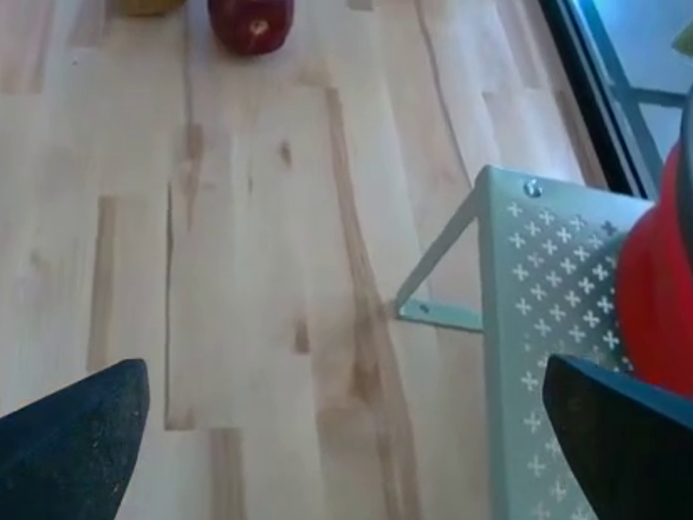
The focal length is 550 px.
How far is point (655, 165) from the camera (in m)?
0.453
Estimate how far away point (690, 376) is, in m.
0.179
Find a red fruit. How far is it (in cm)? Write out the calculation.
Position in the image: (247, 29)
Edge pixels: (212, 25), (291, 25)
Apparent size = 291 - 212 = 79 px
True size ~ 5.9 cm
Distance from the camera = focal length * true size / apparent size = 550 * 5.9 / 79 = 41.1 cm
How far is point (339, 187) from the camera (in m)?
0.397
